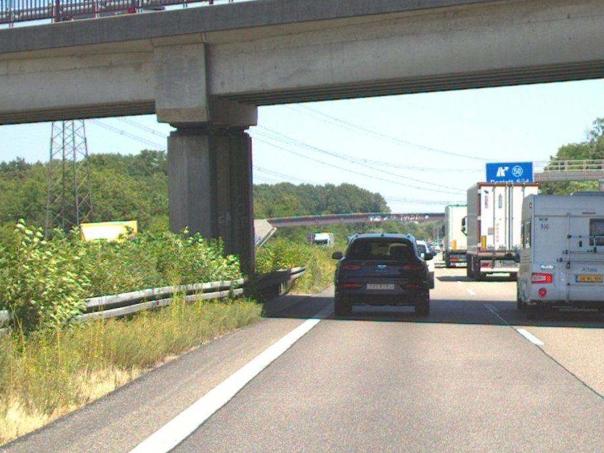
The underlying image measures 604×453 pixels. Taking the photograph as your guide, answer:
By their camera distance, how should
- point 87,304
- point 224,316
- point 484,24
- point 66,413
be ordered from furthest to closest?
1. point 484,24
2. point 224,316
3. point 87,304
4. point 66,413

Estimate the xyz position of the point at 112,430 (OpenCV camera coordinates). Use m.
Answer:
(-1.53, 1.64, 18.42)

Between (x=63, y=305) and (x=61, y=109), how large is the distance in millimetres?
30066

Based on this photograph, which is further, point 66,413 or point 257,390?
point 257,390

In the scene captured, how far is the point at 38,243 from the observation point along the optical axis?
2589cm

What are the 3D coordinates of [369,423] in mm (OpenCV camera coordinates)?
(562, 1643, 19056)

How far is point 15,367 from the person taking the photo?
2136 cm

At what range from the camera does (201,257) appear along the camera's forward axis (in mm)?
42660

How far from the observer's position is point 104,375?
78.7 ft

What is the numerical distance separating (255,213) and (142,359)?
30.6m

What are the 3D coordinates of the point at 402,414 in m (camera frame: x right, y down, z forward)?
(0.88, 1.64, 19.86)

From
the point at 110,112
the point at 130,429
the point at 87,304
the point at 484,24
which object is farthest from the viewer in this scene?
the point at 110,112

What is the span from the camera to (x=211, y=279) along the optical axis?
39238 millimetres

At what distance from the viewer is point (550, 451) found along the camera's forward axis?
54.0ft

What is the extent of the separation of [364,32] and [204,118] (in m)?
5.15

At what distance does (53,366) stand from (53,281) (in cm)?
306

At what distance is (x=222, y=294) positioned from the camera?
1494 inches

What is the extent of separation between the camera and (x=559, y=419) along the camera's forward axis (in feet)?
63.8

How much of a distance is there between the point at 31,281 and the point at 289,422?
667cm

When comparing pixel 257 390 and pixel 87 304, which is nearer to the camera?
pixel 257 390

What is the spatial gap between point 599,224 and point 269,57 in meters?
9.39

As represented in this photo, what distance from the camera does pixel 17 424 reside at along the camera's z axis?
18277 mm

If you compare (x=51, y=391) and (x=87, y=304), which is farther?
(x=87, y=304)
